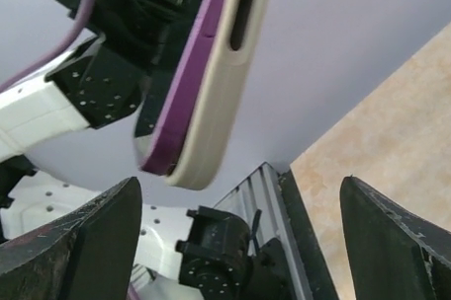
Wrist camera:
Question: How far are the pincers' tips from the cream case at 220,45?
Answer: approx. 5.9 centimeters

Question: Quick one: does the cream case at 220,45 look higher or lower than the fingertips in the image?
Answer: higher

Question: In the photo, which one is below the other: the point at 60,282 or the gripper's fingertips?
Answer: the point at 60,282

